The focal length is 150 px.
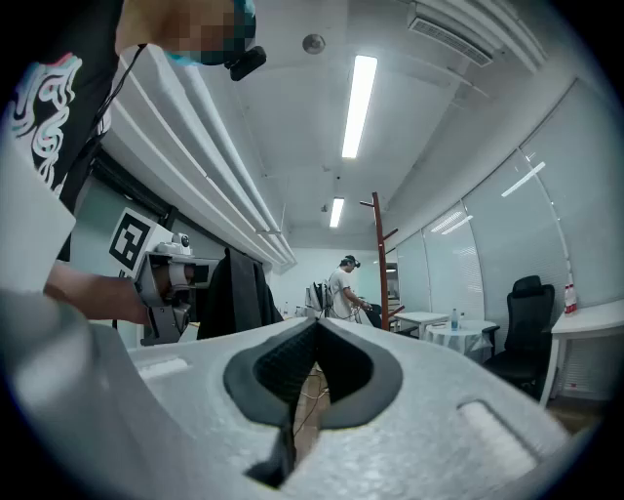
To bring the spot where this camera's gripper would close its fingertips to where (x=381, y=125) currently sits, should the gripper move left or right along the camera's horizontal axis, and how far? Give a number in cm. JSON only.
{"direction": "right", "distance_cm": 101.0}

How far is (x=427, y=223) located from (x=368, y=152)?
5.713 ft

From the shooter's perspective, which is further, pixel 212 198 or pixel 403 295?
pixel 403 295

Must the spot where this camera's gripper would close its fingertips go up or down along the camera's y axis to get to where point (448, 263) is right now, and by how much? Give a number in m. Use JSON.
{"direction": "down", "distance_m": 0.231}

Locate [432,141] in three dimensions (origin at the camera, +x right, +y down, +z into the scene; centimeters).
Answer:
(213.8, -191.0, 192.3)

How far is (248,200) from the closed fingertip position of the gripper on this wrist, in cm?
173.4

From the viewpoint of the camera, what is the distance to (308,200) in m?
3.602

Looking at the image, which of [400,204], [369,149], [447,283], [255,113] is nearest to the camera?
[255,113]

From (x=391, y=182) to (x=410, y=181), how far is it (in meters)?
0.560

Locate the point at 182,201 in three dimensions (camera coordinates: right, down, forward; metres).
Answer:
(-1.291, -0.427, 1.115)

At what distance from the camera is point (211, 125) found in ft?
2.082

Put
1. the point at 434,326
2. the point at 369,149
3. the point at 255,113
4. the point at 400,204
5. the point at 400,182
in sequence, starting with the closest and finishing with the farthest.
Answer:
the point at 434,326
the point at 255,113
the point at 369,149
the point at 400,182
the point at 400,204

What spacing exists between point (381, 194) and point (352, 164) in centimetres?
125.6

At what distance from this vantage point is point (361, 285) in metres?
4.377

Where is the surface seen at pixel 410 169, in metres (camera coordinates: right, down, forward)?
(2.087, -1.664, 2.679)

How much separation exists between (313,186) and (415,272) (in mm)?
2909

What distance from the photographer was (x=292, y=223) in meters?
4.758

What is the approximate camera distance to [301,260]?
15.333 feet

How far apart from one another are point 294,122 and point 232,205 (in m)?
1.489

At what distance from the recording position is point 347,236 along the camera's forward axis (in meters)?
4.910

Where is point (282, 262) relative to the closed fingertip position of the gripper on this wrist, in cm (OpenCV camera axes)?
(-100.2, 45.2, 427.8)

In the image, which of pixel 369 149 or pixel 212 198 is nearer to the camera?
pixel 212 198

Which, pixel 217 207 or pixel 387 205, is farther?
pixel 387 205

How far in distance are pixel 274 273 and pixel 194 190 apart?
2967 millimetres

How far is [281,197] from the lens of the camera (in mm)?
3479

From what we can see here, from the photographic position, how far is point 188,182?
1104 mm

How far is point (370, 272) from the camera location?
14.773 ft
